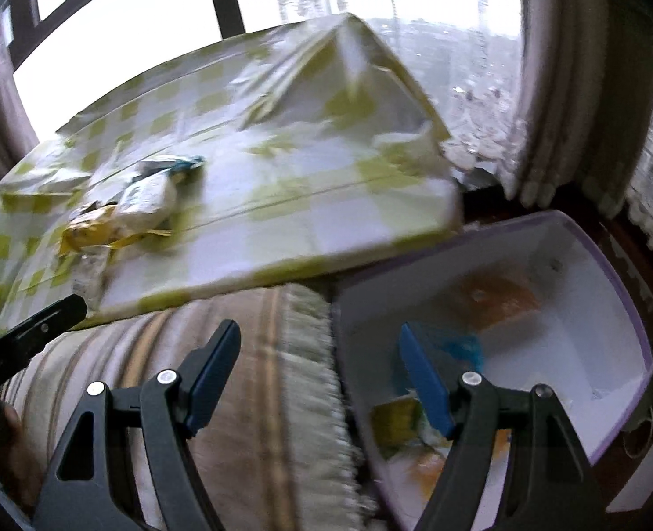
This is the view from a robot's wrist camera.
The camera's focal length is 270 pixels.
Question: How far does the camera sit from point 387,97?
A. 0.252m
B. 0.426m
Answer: A. 0.252m

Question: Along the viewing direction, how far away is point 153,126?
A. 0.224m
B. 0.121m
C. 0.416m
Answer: C. 0.416m

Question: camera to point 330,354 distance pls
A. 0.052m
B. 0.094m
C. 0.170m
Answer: C. 0.170m

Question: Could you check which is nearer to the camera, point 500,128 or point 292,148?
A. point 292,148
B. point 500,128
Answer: A. point 292,148

